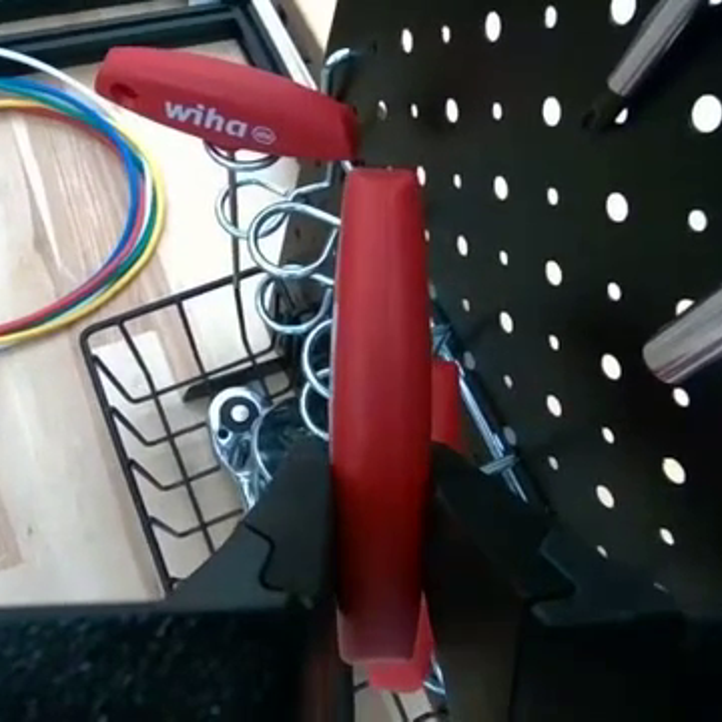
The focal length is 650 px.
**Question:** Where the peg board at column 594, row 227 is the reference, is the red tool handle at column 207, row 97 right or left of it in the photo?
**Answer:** left

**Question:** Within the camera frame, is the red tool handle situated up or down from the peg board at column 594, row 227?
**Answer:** up

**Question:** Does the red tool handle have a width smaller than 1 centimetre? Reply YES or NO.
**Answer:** NO.

